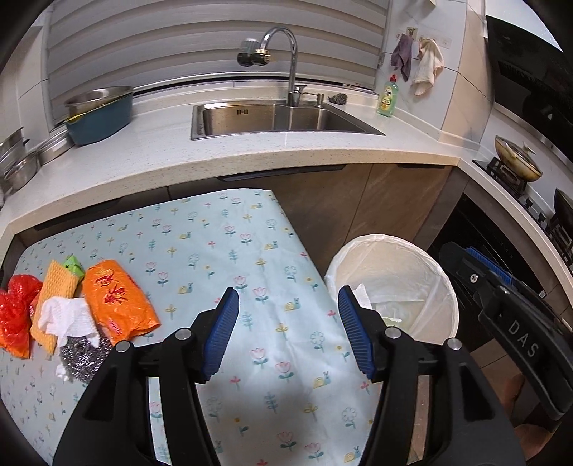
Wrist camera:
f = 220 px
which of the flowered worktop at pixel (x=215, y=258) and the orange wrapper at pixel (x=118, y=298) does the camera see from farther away flowered worktop
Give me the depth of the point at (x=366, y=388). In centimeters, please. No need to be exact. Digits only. 18
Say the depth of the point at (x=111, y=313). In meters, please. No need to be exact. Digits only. 0.18
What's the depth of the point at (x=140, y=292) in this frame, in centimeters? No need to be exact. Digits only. 22
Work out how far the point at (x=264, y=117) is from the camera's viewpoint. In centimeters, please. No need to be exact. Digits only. 80
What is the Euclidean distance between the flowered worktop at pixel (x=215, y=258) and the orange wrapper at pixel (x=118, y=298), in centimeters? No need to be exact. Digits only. 15
